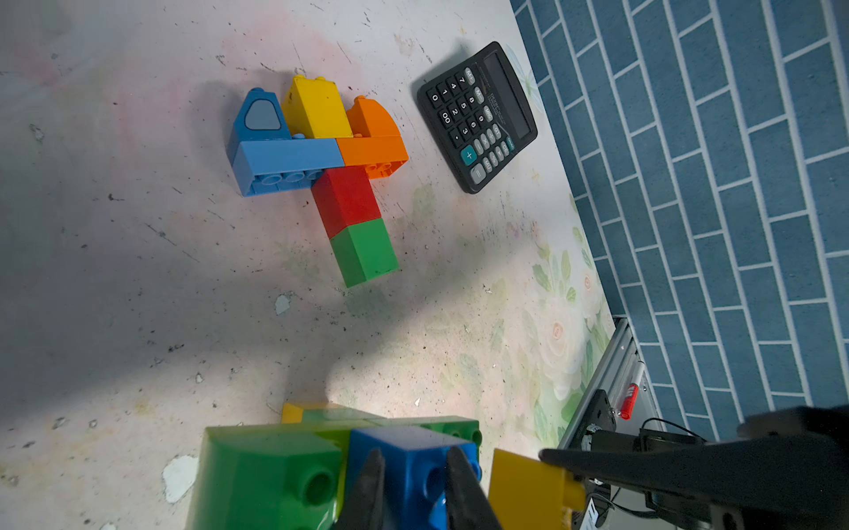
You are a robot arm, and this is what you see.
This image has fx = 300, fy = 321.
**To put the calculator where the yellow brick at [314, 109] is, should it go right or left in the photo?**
Left

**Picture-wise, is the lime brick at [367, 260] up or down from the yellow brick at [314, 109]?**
Down

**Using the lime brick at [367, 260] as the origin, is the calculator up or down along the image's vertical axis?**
Up

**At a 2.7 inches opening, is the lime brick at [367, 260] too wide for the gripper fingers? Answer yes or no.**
No

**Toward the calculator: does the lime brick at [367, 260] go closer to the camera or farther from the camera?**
Farther

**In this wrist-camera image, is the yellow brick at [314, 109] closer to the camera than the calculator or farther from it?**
Closer

